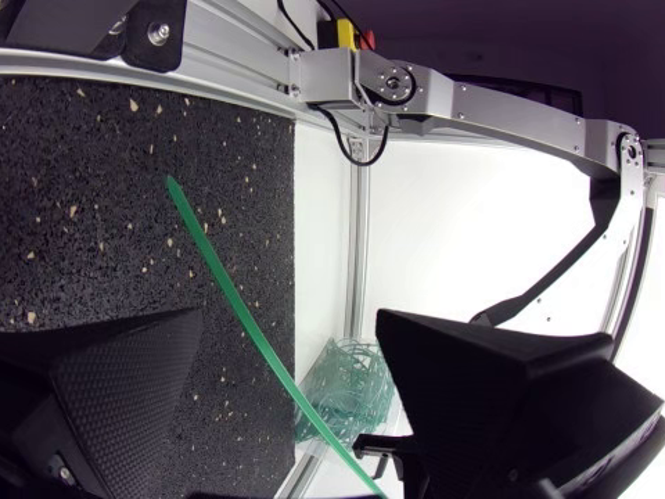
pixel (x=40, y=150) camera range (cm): 9.0
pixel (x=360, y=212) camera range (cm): 71.9
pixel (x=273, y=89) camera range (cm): 25.4
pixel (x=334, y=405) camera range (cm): 45.7
